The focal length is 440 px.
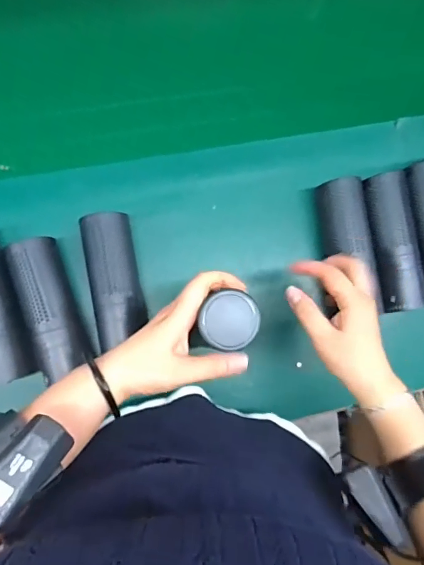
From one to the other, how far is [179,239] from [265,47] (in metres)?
0.334

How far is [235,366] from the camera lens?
0.353 meters

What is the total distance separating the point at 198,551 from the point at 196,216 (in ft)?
1.366

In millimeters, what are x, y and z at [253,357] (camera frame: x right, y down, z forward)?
(51, 94, 538)

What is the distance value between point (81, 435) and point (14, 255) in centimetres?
22.3

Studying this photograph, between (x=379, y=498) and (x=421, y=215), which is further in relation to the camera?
(x=421, y=215)

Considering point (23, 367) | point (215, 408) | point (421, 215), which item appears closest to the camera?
point (215, 408)

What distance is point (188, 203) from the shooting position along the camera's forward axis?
0.551m

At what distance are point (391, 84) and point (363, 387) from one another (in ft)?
1.530

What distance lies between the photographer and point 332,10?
640 millimetres

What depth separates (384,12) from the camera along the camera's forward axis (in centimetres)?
62.1

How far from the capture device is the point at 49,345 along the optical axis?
1.516 ft

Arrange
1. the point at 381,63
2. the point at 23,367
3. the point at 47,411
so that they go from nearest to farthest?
the point at 47,411
the point at 23,367
the point at 381,63

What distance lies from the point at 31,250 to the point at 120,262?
9.0 centimetres

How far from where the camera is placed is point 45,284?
46.9 cm

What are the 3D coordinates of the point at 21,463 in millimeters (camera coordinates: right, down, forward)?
(-119, 114, 272)

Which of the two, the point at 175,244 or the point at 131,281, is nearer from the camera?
the point at 131,281

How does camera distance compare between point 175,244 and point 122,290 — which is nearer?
point 122,290

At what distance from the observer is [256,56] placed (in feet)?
2.239

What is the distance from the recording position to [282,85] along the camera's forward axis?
0.690 meters

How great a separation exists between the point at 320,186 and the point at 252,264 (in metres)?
0.120

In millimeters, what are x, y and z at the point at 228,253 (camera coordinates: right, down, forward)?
(21, -33, 552)

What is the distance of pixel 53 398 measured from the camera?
33.9 centimetres
